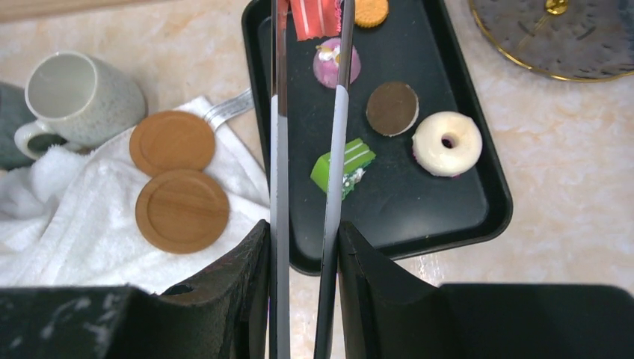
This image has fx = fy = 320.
[request] Find the depth of the tray at (419, 202). (in centimetres)
[reply] 35.2 cm
[request] Between the point at (114, 32) and the point at (47, 174), which is at greater depth?
[reply] the point at (114, 32)
[request] what is distance of the point at (442, 184) to the camera
(in centimetres)
[reply] 35.4 cm
[request] what is distance of the point at (452, 82) to the camera
(in centimetres)
[reply] 37.3 cm
[request] What distance is the point at (179, 107) from the camera at? (in centimetres)
[reply] 38.9 cm
[request] So how far away from us is the point at (131, 131) in this picture? (in centimetres)
[reply] 36.2 cm
